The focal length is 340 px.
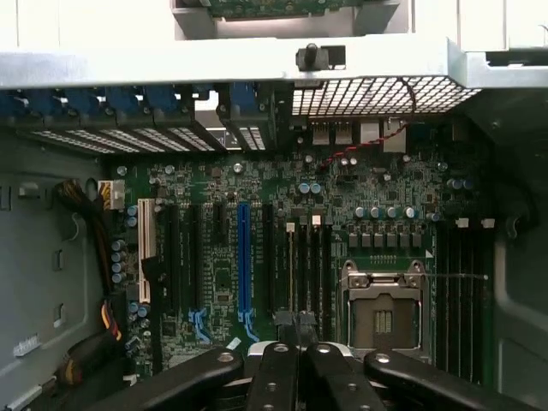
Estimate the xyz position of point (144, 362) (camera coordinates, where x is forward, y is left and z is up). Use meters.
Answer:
(0.291, 0.112, -0.133)

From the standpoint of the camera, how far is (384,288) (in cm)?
27.7

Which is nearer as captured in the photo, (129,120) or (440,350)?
(129,120)

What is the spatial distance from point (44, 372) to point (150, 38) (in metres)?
0.278

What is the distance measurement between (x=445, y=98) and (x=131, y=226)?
0.831ft

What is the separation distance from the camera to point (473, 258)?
27.8cm

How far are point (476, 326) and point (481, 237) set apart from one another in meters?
0.074

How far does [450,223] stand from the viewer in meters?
0.264

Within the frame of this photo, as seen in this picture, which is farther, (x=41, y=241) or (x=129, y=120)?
(x=41, y=241)

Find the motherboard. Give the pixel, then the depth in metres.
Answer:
[213,258], 0.288 metres

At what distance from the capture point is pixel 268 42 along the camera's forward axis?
134 mm

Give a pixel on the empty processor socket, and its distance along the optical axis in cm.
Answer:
(384, 312), 28.0 cm

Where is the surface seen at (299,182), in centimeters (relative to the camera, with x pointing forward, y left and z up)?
(28.4, -2.2, 2.3)

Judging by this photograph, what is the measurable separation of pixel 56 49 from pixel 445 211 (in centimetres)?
27.7

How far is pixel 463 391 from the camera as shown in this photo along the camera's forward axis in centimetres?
8.1

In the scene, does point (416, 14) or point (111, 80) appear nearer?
point (111, 80)

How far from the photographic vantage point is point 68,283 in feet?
0.804

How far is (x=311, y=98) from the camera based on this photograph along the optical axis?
20.7cm

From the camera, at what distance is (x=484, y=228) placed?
266mm
